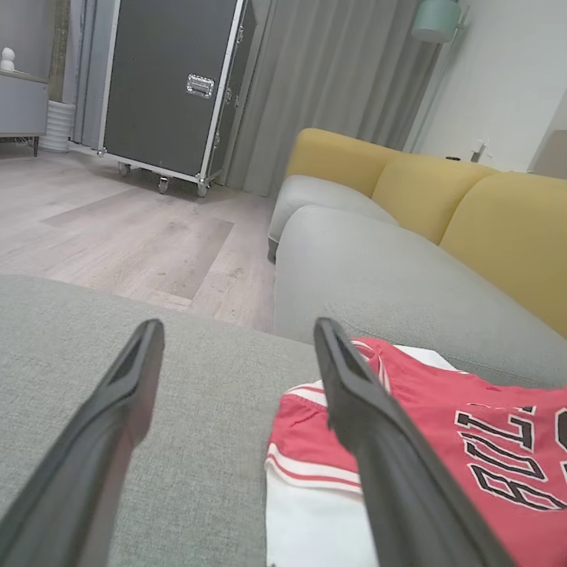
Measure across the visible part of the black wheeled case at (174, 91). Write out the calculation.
Real span ~ 71.9 cm
Edges: (107, 82), (223, 99)
Apparent span = sqrt((223 - 107)**2 + (99 - 82)**2) = 117 px
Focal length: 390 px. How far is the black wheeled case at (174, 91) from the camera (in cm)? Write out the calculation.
Depth = focal length * real span / apparent span = 390 * 71.9 / 117 = 239.7 cm
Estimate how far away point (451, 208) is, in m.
1.542
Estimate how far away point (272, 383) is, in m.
0.319
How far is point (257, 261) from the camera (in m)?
1.804
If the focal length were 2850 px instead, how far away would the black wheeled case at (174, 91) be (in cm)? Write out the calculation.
Depth = focal length * real span / apparent span = 2850 * 71.9 / 117 = 1751.4 cm
